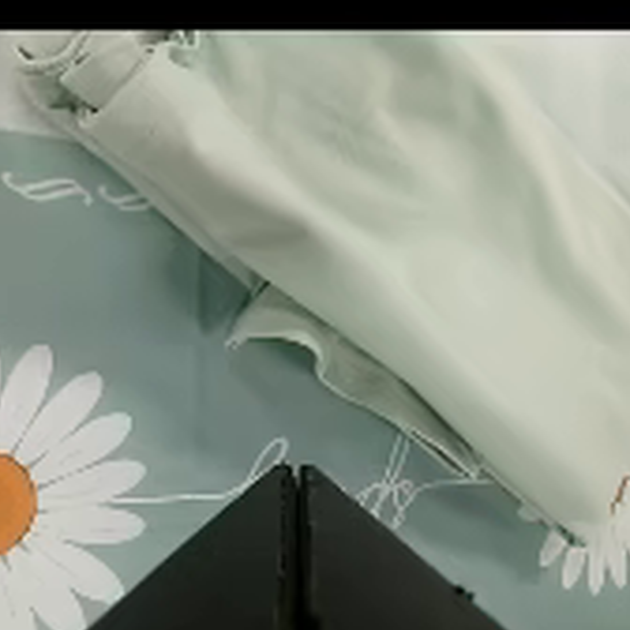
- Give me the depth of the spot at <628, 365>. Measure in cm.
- The camera is 46.5 centimeters from the spot at <628, 365>.
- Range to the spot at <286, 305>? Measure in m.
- 0.375 meters.
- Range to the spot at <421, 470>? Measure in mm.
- The depth is 406 millimeters.
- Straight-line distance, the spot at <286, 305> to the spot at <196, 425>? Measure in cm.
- Looks like 6.4 centimeters.
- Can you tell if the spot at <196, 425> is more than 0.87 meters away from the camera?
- nope
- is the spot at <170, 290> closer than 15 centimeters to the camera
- nope
